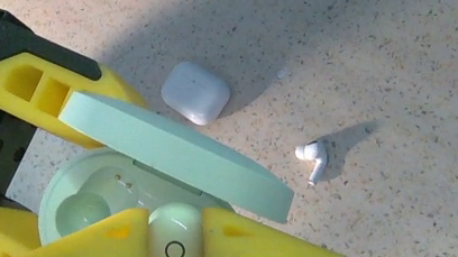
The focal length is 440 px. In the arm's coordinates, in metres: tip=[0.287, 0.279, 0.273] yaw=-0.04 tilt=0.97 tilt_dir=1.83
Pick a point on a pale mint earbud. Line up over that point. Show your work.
Pale mint earbud: at (175, 238)
Where the gripper would land: (176, 231)
Gap right in the image ~ 0.000 m
Gap up in the image ~ -0.001 m
Image right, in the arm's axes = (cos(yaw), sin(yaw)) = (cos(-0.04), sin(-0.04)) = (0.999, -0.040)
Image up, in the arm's axes = (-sin(yaw), cos(yaw)) = (0.040, 0.999)
Move = gap right * image right + gap up * image up = 0.000 * (0.999, -0.040) + (-0.001) * (0.040, 0.999) = (0.000, -0.001) m
New position = tip + move = (0.287, 0.279) + (0.000, -0.001) = (0.287, 0.278) m
Length of the move = sqrt(0.000**2 + (-0.001)**2) = 0.001 m
Already lined up (within 0.02 m)? 0.001 < 0.02, so yes
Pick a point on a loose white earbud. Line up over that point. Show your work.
Loose white earbud: at (314, 157)
Where the gripper would land: (176, 231)
Gap right in the image ~ 0.005 m
Gap up in the image ~ 0.072 m
Image right, in the arm's axes = (cos(yaw), sin(yaw)) = (cos(-0.04), sin(-0.04)) = (0.999, -0.040)
Image up, in the arm's axes = (-sin(yaw), cos(yaw)) = (0.040, 0.999)
Move = gap right * image right + gap up * image up = 0.005 * (0.999, -0.040) + 0.072 * (0.040, 0.999) = (0.008, 0.072) m
New position = tip + move = (0.287, 0.279) + (0.008, 0.072) = (0.295, 0.351) m
Length of the move = sqrt(0.008**2 + 0.072**2) = 0.072 m
Already lined up (within 0.02 m)? 0.072 >= 0.02, so no
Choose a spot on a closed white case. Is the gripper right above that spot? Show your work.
Closed white case: at (197, 92)
Where the gripper would land: (176, 231)
Gap right in the image ~ -0.082 m, after correcting for the viewing angle (in raw pixels, the point is right of the landing spot)
Gap up in the image ~ 0.136 m
Image right, in the arm's axes = (cos(yaw), sin(yaw)) = (cos(-0.04), sin(-0.04)) = (0.999, -0.040)
Image up, in the arm's axes = (-sin(yaw), cos(yaw)) = (0.040, 0.999)
Move = gap right * image right + gap up * image up = -0.082 * (0.999, -0.040) + 0.136 * (0.040, 0.999) = (-0.076, 0.139) m
New position = tip + move = (0.287, 0.279) + (-0.076, 0.139) = (0.211, 0.418) m
Length of the move = sqrt((-0.076)**2 + 0.139**2) = 0.158 m
Lined up (within 0.02 m)? 0.158 >= 0.02, so no
